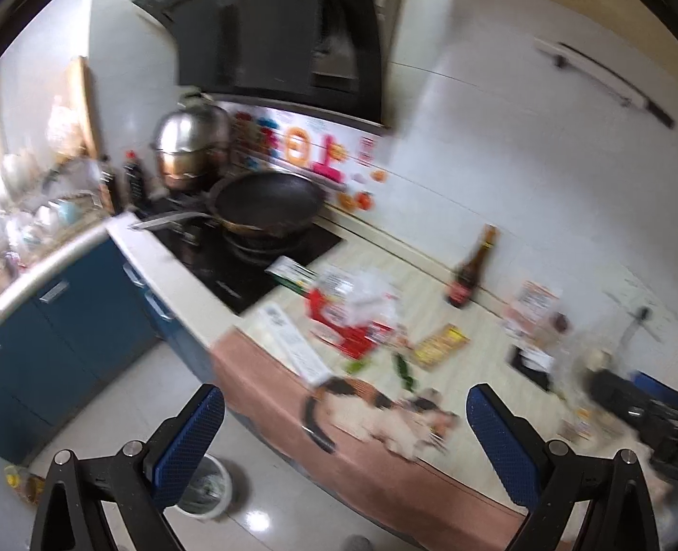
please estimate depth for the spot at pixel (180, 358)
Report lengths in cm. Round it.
approx. 131 centimetres

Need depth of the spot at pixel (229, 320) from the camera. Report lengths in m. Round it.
approx. 0.62 metres

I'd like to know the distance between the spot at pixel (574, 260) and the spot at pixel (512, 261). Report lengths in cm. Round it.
approx. 17 centimetres

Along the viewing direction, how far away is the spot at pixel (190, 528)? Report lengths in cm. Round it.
approx. 73 centimetres

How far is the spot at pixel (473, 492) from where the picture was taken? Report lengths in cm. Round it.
approx. 39 centimetres

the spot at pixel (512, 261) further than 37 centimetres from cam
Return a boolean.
true

